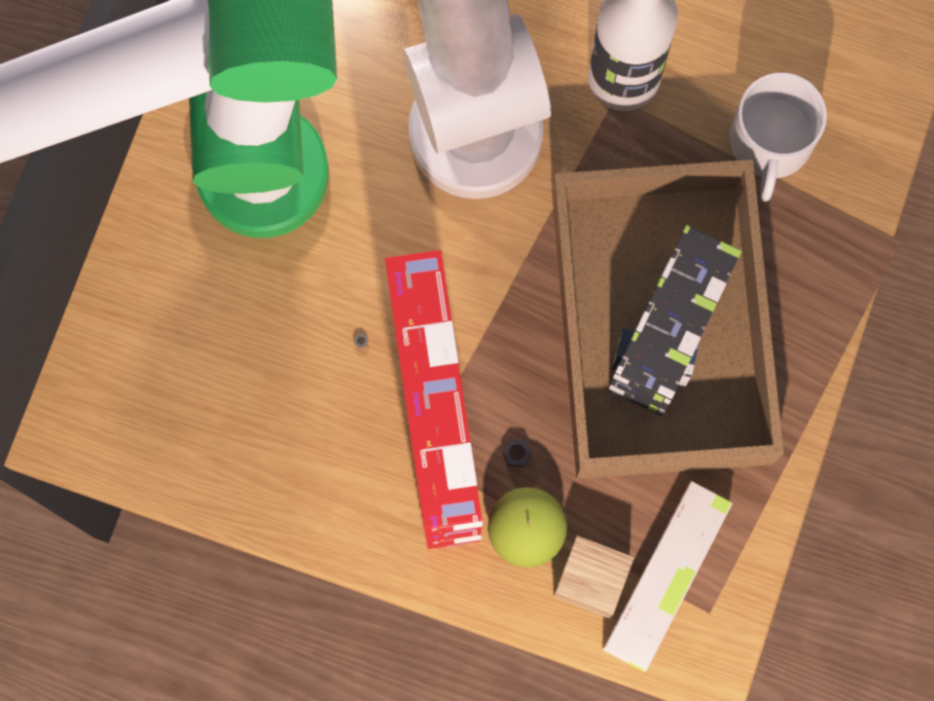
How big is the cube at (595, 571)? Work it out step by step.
Physical size ≈ 6.5 cm
Opposite edges: (582, 608), (605, 546)
Apparent size = √((605 − 582)² + (608 − 546)²) = 66 px
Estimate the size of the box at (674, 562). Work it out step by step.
Physical size ≈ 18.8 cm
Opposite edges: (624, 660), (711, 492)
Apparent size = √((711 − 624)² + (660 − 492)²) = 189 px
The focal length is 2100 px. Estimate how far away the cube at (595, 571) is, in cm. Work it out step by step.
Distance = focal length × physical size / apparent size = 2100 × 6.5 / 66 = 206.8 cm
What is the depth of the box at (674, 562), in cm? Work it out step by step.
Distance = focal length × physical size / apparent size = 2100 × 18.8 / 189 = 208.9 cm
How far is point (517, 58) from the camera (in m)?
1.988
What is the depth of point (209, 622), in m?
2.762
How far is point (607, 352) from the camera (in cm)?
215.3
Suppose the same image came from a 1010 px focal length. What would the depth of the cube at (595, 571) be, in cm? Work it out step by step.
Distance = focal length × physical size / apparent size = 1010 × 6.5 / 66 = 99.5 cm
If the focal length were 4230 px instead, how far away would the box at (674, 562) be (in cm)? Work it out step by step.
Distance = focal length × physical size / apparent size = 4230 × 18.8 / 189 = 420.8 cm
